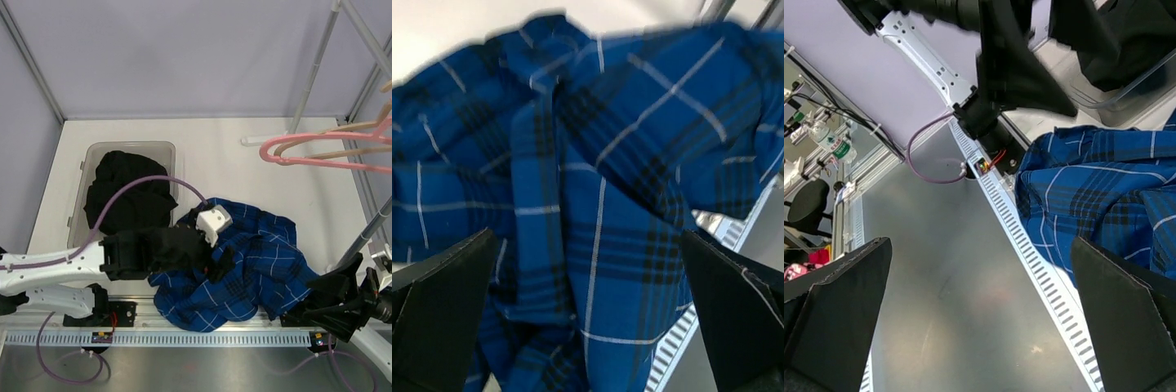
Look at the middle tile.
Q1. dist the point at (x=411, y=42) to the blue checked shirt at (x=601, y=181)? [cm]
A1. 32.7 cm.

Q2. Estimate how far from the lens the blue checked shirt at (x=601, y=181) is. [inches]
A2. 9.7 in.

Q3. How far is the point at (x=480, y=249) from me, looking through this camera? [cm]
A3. 12.7 cm.

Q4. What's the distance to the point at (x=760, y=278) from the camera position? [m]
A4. 0.089 m.

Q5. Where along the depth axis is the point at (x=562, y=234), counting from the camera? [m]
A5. 0.251 m.

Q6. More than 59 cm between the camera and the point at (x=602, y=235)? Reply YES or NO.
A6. NO.

